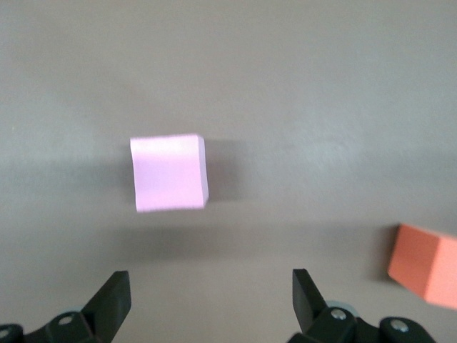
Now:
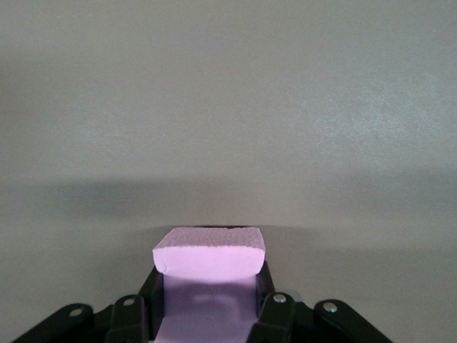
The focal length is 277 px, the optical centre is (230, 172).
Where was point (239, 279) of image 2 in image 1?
out of view
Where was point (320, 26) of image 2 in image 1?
[127, 232]
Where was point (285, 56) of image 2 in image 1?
[104, 251]
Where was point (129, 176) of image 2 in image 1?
out of view
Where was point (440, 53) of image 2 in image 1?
[205, 252]
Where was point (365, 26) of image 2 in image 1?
[157, 233]
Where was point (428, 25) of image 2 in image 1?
[197, 234]
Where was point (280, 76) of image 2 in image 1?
[101, 264]
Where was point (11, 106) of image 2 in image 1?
out of view
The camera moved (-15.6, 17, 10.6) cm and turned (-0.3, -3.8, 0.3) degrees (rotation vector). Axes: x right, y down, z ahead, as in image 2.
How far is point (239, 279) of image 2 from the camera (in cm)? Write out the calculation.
Match in image 1: out of view, so can't triangulate
Depth by eye ≈ 13.3 cm
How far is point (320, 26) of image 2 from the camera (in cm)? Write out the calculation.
Match in image 1: (127, 232)
Lens distortion: small
With the camera's turn undone = (127, 232) rotated by (0.3, 3.8, -0.3) degrees = (148, 230)
Disparity in y = 230 - 26 = 204 px
Pixels from centre = 230 - 172 = 58 px
Depth = (focal length · move down - pixels from centre · move ahead) / disparity = (277 · 17 - 58 · 10.6) / 204 = (4709 - 614.8) / 204 = 4094.2 / 204 = 20.1 cm
